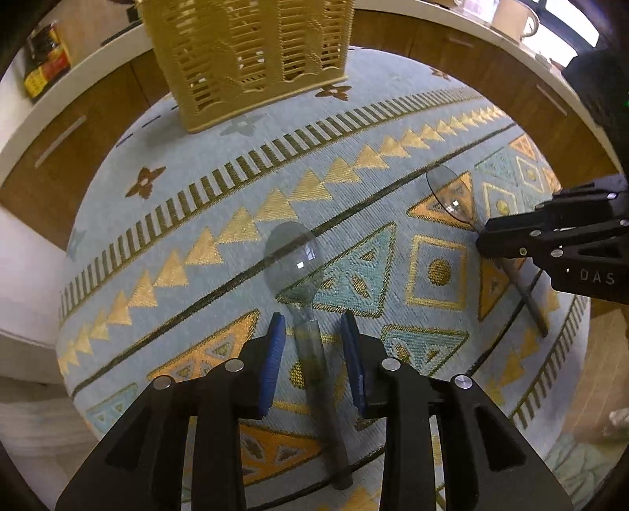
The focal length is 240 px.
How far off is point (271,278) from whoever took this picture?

Estimated at 13.9 centimeters.

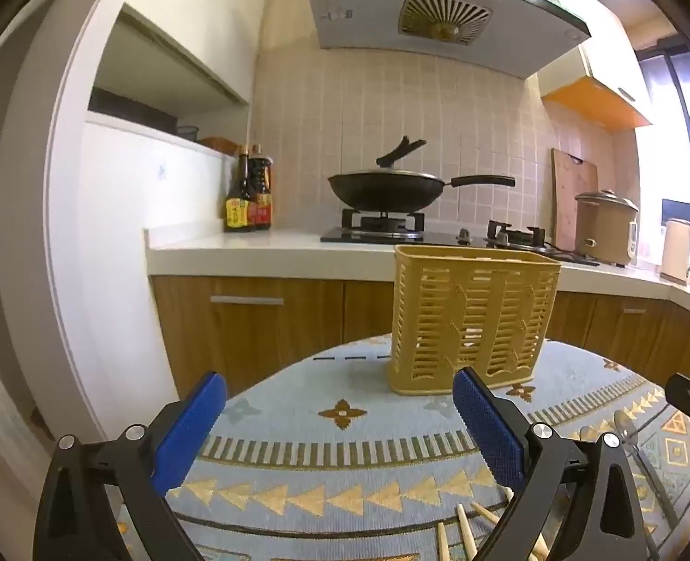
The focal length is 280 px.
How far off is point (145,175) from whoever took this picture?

Estimated at 43.3 centimeters.

